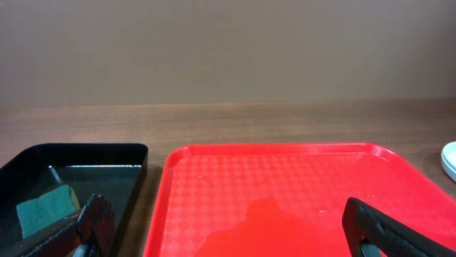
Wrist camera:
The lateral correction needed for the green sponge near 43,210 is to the left.
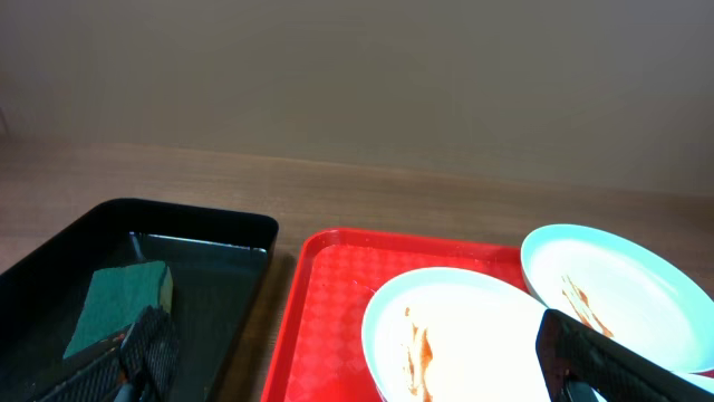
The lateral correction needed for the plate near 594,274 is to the right.
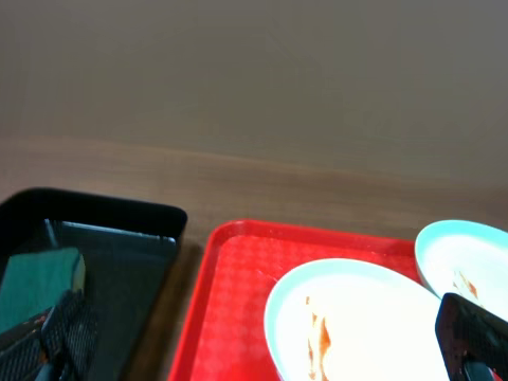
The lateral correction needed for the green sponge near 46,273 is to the left.
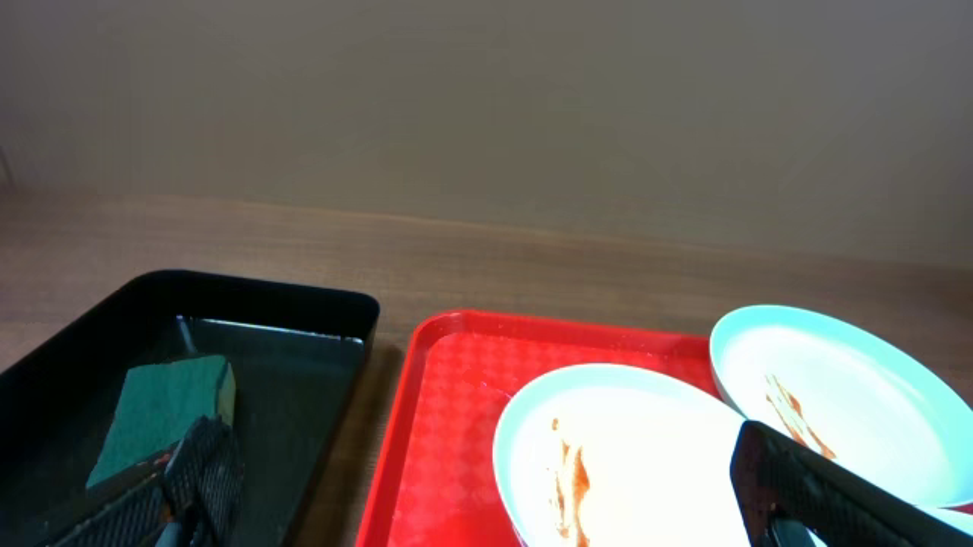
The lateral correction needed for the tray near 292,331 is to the left.
